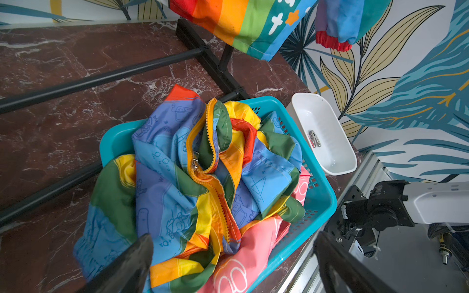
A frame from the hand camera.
how much further forward from fingertips to the teal basket at 116,144
No need to be exact. The teal basket at 116,144: 14 cm.
How far apart sideways are the gripper tips and the teal basket at 116,144, and in what direction? No need to be exact. Roughly 16 cm to the left for the teal basket at 116,144.
